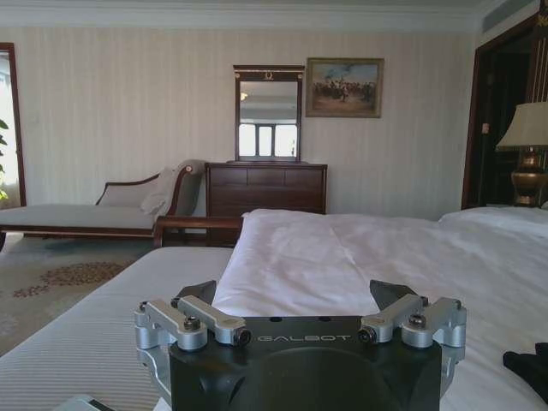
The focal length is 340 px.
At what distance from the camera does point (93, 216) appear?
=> 303 cm.
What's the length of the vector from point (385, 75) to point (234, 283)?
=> 348 cm.
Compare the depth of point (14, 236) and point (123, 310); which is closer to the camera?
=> Point (123, 310).
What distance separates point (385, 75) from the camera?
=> 355 cm.
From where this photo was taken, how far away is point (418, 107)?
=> 359 cm.
